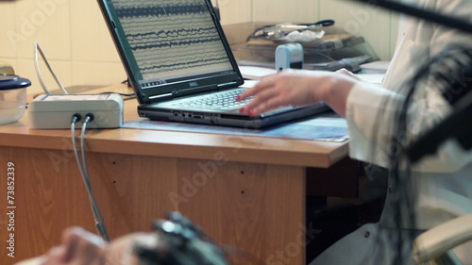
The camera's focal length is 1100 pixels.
Tell me if the blue desk mat near (286,129) is nearer to the camera than 4 m. Yes.
what is distance between the white plastic casing near (75,105) and the blue desk mat near (286,129)
Tell me briefly. I get 0.46 m.
What's the depth to the white plastic casing near (75,105)? Tell me briefly. It's roughly 2.40 m from the lens.
The laptop keyboard near (214,101) is how far from the camera? Tell me briefly. Looks like 2.59 m.
What is the distance between the camera and the spot at (168,33)? Tell me briefly. 2.69 m.
Compute the depth of the spot at (175,192) in camera coordinates. Tell me briefly. Its depth is about 2.39 m.
depth check: the spot at (93,165) vs the spot at (261,55), which is farther
Tell me briefly. The spot at (261,55) is more distant.
Estimate, in the real 3D scene, the distance from the spot at (93,165) to the laptop keyboard near (214,101). Tell me briefly. approx 0.34 m
